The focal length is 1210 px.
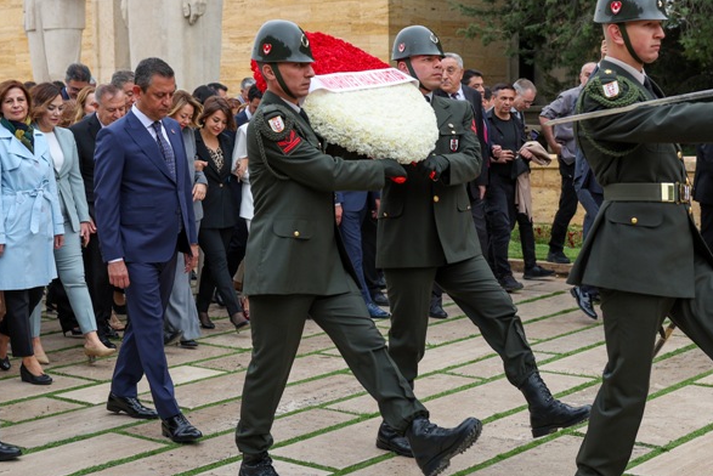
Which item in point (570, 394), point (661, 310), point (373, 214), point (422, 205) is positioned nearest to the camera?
point (661, 310)

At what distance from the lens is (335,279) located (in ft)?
15.8

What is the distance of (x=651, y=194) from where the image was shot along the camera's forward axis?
426cm

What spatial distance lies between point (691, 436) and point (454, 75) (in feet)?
11.2

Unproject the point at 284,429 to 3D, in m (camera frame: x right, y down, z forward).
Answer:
(-0.35, 0.94, 5.94)

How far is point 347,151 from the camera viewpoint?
486 cm

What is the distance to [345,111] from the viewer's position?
189 inches

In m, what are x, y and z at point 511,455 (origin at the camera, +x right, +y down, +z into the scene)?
(0.69, 0.97, 5.42)

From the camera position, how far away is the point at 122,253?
589cm

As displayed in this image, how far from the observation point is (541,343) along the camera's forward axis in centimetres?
819

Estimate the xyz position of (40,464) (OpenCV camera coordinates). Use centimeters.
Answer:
(-142, 102, 541)

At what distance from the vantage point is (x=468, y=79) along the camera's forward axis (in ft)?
35.9

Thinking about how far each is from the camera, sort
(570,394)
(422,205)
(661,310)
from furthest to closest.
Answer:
(570,394) → (422,205) → (661,310)

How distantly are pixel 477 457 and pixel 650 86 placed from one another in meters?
1.90

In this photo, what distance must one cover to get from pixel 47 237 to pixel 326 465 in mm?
2747

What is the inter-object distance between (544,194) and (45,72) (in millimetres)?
5963

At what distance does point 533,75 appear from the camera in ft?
67.0

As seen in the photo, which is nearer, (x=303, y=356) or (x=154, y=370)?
(x=154, y=370)

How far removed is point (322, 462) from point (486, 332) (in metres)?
0.95

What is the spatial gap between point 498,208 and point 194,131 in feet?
9.85

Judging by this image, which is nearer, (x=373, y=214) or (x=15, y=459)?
(x=15, y=459)

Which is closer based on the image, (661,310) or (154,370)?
(661,310)

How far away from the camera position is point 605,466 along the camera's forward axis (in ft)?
13.8
